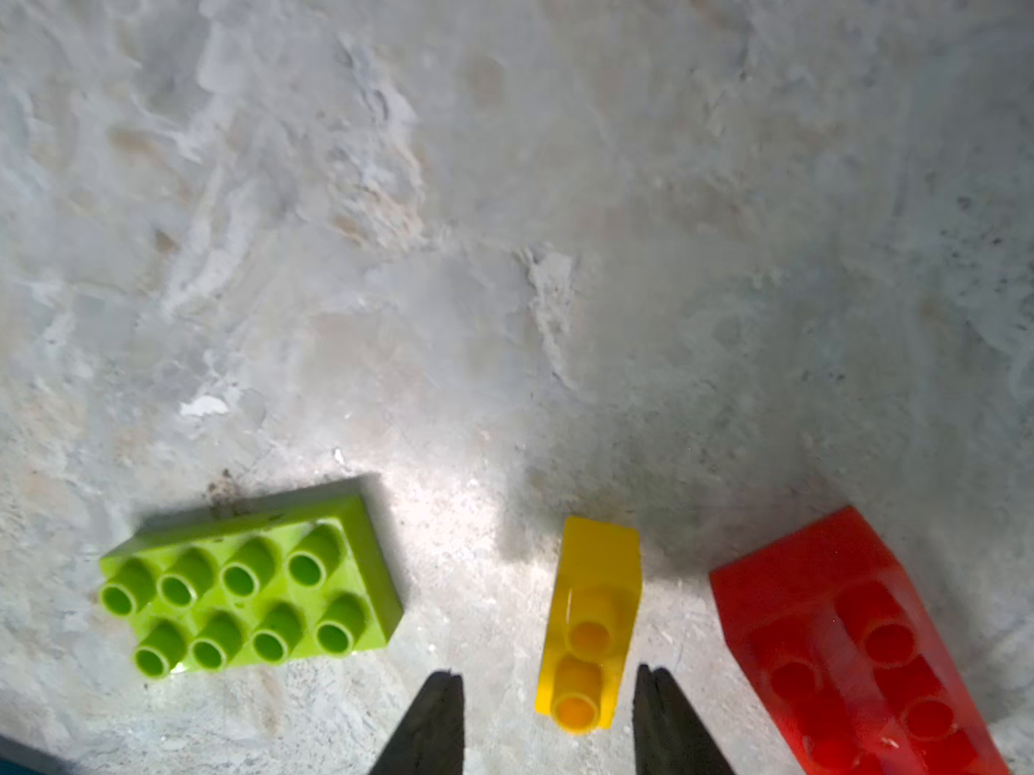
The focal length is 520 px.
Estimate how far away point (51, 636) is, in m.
0.141
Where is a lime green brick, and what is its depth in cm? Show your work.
Location: (259, 589)
Edge pixels: (235, 518), (262, 663)
Size in pixels = √((262 − 235)² + (663 − 518)²) = 147 px
True size ≈ 3.1 cm
Distance = focal length × true size / size in pixels = 520 × 3.1 / 147 = 11.0 cm
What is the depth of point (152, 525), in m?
0.125
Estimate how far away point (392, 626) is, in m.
0.118
